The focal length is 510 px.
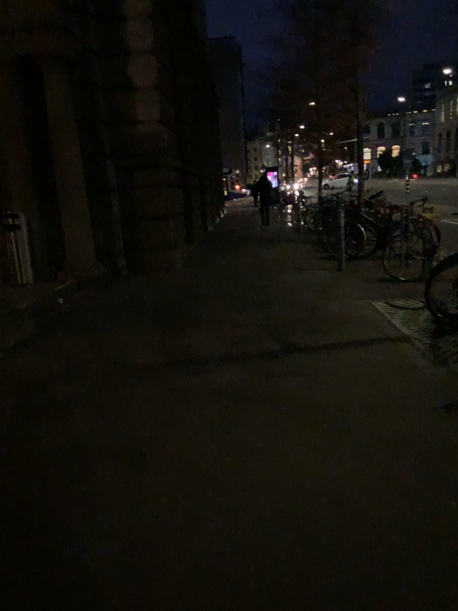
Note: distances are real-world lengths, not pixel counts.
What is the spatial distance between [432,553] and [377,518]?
0.27 metres

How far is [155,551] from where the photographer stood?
2.04 m

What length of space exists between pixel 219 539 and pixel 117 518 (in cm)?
49

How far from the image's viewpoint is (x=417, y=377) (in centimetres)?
369

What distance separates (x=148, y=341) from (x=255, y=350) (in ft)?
3.50

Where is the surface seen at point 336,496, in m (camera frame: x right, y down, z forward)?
(0.50, 0.92, 2.34)

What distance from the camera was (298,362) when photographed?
408cm

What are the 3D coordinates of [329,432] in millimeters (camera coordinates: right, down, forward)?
(588, 773, 2936)

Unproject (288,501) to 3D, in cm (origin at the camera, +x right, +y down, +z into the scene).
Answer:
(28, 93, 232)

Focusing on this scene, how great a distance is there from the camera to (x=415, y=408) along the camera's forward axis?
3.19m

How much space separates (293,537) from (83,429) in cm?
155

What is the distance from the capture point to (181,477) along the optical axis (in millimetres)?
2537

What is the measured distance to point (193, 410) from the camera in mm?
3303

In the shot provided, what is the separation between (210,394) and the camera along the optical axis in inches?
140

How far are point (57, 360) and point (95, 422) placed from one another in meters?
1.41

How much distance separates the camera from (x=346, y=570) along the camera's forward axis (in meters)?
1.90

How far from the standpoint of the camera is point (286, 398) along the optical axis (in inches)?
135
